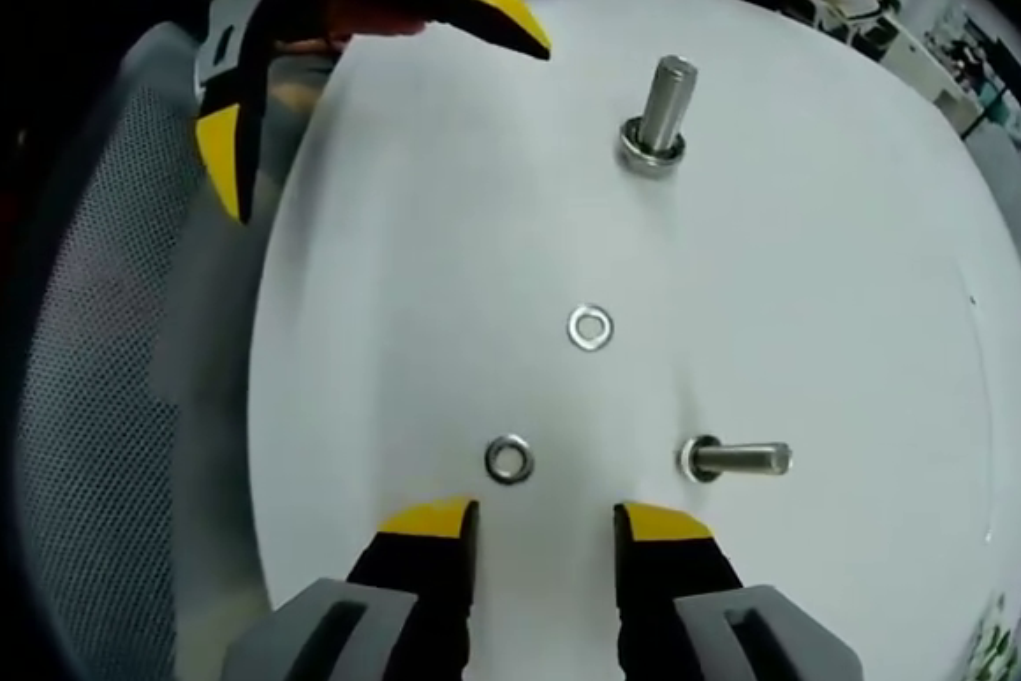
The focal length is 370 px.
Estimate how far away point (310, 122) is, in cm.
20.1
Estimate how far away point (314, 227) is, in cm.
17.3
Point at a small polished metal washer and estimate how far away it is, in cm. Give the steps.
Location: (590, 312)
Endpoints: (589, 305), (589, 351)
Apparent span = 351 - 305 = 46 px
True span ~ 2.0 cm
Distance from the camera = focal length * true span / apparent span = 370 * 2.0 / 46 = 16.1 cm
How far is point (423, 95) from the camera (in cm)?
20.1
